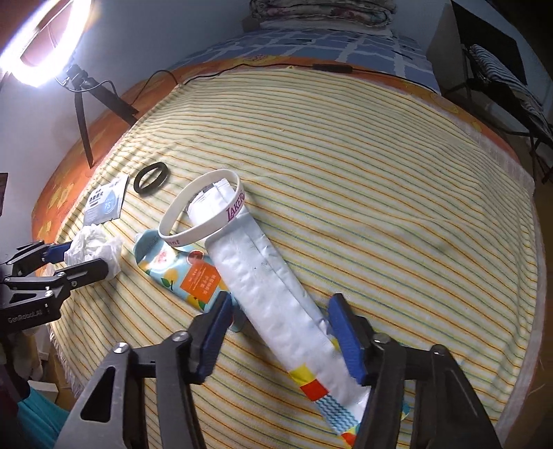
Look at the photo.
(1) How far away from the viewer does point [195, 242] sit?
(A) 146 millimetres
(B) 52 millimetres
(C) 88 millimetres
Solution: A
(2) Camera-wise, point [279, 292] or point [148, 106], which is closer?
(A) point [148, 106]
(B) point [279, 292]
Solution: B
(3) Point [102, 225] to point [125, 310], how far?
(A) 110 millimetres
(B) 56 millimetres
(C) 217 millimetres
Solution: A
(4) Compute the norm of the vector from point [195, 242] to point [109, 256].
(A) 106 millimetres
(B) 75 millimetres
(C) 211 millimetres
(D) 150 millimetres
Solution: B
